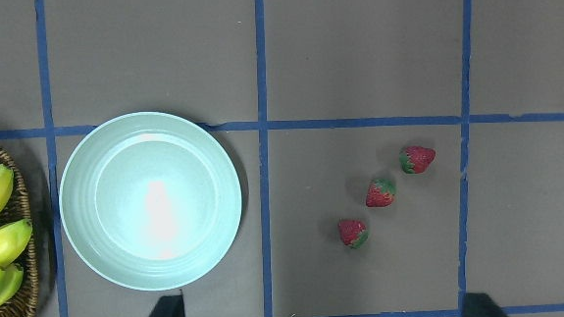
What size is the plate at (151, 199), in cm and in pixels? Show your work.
Real size ~ 19.3 cm
Opposite edges: (60, 201), (240, 201)
Size in pixels = 240 - 60 = 180 px
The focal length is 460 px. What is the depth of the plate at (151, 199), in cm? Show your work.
Depth = focal length * real size / size in pixels = 460 * 19.3 / 180 = 49.3 cm
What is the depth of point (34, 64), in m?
0.502
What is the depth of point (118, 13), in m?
0.502
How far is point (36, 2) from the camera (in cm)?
49.5
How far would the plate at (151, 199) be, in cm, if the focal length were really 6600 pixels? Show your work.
Depth = focal length * real size / size in pixels = 6600 * 19.3 / 180 = 707.7 cm
